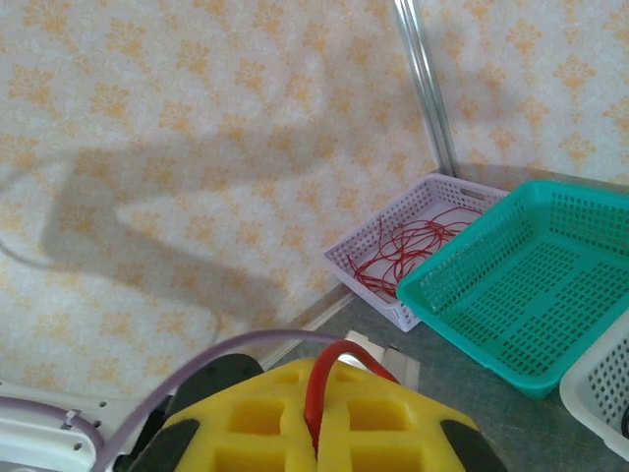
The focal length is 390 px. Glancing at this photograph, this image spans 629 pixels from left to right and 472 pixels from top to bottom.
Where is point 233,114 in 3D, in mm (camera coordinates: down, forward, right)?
(-201, 654, -145)

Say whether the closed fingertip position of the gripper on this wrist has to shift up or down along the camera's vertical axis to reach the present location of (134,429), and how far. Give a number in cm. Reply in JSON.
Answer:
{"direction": "down", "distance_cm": 12.4}

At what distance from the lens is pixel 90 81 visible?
54.6cm

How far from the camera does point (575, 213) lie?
25.37 inches

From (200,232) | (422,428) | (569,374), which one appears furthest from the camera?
(200,232)

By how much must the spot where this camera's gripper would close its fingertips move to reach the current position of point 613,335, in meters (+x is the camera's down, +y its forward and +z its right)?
(0.080, 0.333, 0.331)

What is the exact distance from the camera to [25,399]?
32.1 cm

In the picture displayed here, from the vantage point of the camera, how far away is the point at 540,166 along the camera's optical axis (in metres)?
0.708

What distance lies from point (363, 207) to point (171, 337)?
47.1 centimetres

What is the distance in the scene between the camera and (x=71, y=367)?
0.659 metres

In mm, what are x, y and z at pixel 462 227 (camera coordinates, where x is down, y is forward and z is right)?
(-11, 822, 308)

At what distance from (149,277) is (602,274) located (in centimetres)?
75.0

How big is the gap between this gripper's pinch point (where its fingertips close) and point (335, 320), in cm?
69.5

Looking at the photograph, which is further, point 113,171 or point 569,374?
point 113,171

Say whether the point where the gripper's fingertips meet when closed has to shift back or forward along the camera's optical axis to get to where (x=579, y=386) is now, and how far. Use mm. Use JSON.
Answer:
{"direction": "forward", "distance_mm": 313}

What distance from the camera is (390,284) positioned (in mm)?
773

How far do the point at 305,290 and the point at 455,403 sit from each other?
39.3cm

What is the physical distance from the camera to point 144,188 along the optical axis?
2.053ft

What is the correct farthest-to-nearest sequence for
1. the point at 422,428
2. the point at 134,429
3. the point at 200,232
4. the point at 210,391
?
the point at 200,232
the point at 134,429
the point at 210,391
the point at 422,428

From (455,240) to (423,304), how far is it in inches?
4.77

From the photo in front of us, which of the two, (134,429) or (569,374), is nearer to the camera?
(134,429)

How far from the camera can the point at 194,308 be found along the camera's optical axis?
733 mm

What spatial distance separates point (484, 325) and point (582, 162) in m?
0.318

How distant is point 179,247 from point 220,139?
0.204 meters

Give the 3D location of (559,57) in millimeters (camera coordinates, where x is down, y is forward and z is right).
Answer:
(-260, 564, 358)

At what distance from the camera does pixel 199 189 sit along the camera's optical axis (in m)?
0.667

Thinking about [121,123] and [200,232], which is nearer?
[121,123]
